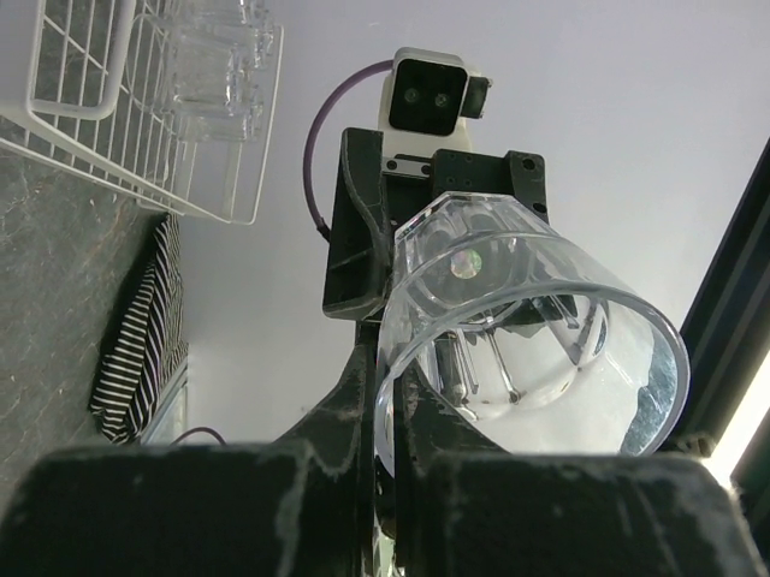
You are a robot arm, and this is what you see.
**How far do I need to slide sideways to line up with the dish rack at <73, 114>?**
The left/right displacement of the dish rack at <73, 114> relative to the tool tip is 129 millimeters left.

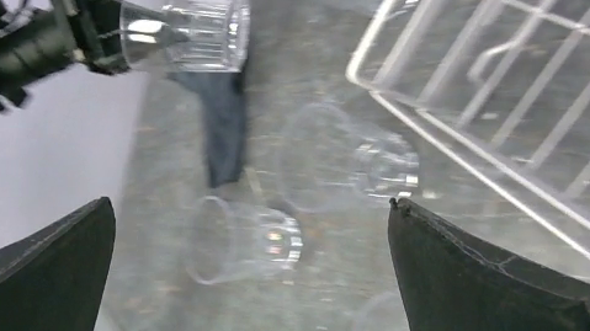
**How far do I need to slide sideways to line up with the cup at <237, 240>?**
The left/right displacement of the cup at <237, 240> relative to the tool tip is 18 millimeters left.

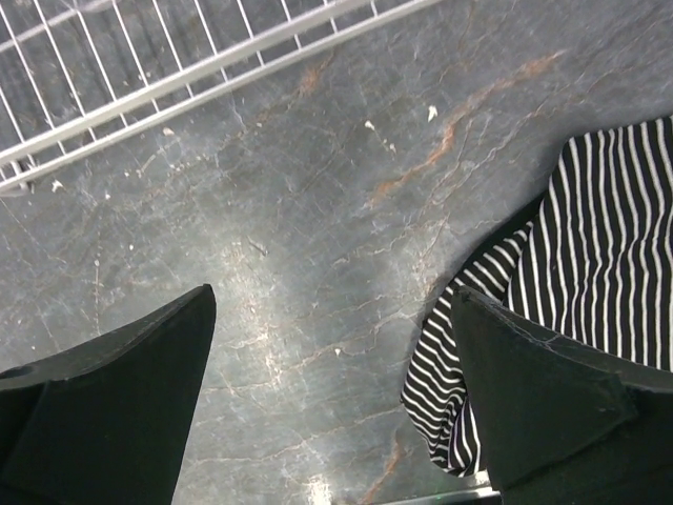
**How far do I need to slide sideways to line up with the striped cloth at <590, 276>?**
The left/right displacement of the striped cloth at <590, 276> relative to the tool tip is 182 millimeters right.

